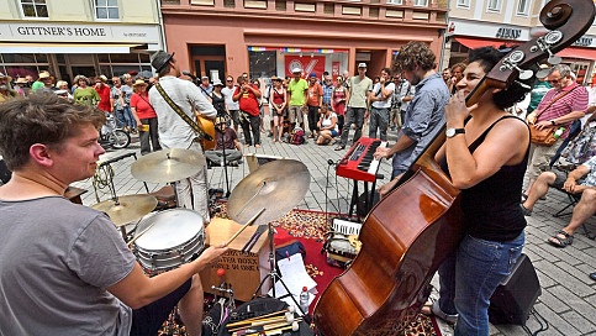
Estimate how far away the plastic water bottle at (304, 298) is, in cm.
240.8
